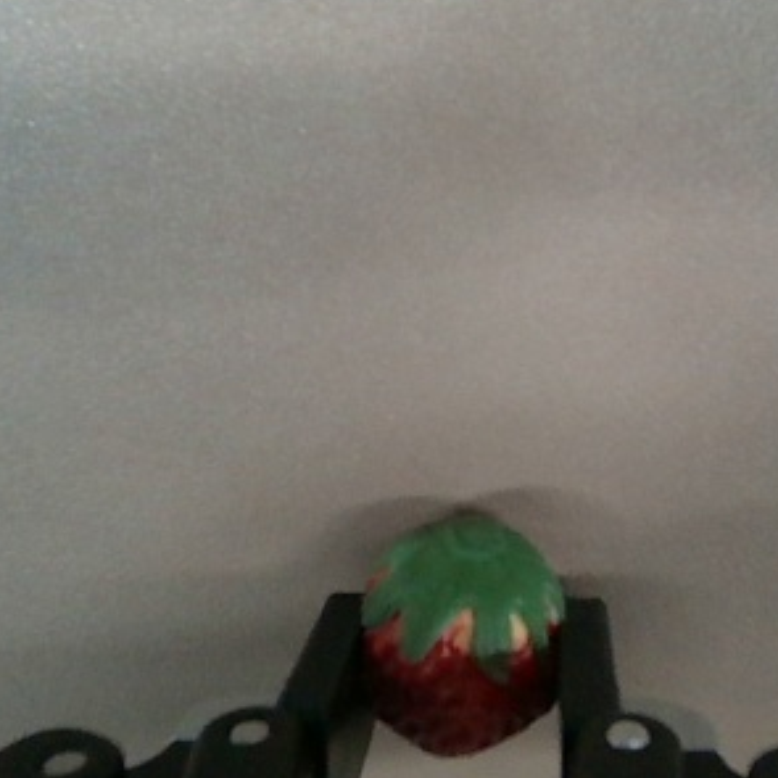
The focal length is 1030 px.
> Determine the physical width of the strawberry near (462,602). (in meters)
0.027 m
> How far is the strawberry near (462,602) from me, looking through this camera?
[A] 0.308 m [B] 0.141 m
B
